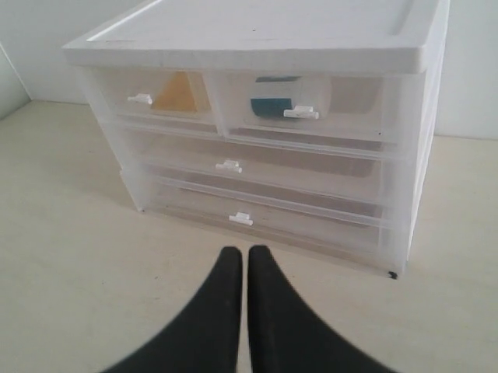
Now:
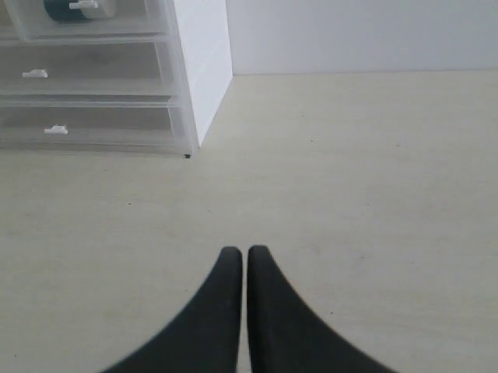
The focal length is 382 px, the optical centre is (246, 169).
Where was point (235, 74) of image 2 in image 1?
[437, 134]
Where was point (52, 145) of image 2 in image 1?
[233, 227]
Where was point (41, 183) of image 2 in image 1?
hidden
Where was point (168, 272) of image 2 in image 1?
out of view
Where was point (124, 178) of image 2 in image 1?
[316, 296]
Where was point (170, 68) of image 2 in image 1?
[394, 183]
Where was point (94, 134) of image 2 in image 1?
[280, 226]
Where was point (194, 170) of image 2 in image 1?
[407, 303]
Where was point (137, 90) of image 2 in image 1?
[342, 196]
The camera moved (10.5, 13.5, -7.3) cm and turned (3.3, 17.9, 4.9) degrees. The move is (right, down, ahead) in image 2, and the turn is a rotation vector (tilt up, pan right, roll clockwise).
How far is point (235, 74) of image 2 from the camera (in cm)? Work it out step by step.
Match in image 1: (437, 134)
Lens distortion: small
Corrected for the turn = (437, 134) rotated by (-3.3, -17.9, -4.9) degrees = (302, 149)
Shift in y = 149 - 74 = 75 px
Pixels from centre = 149 - 169 = -20 px
Depth = (focal length * move down - pixels from centre * move ahead) / shift = (382 * 13.5 - (-20) * (-7.3)) / 75 = (5157 - 146) / 75 = 5011 / 75 = 66.8 cm
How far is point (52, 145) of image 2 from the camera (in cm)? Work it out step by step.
Match in image 1: (233, 227)
Lens distortion: small
Corrected for the turn = (233, 227) rotated by (-3.3, -17.9, -4.9) degrees = (114, 260)
Shift in y = 260 - 145 = 115 px
Pixels from centre = 260 - 169 = 91 px
Depth = (focal length * move down - pixels from centre * move ahead) / shift = (382 * 13.5 - 91 * (-7.3)) / 115 = (5157 - (-664.3)) / 115 = 5821.3 / 115 = 50.6 cm
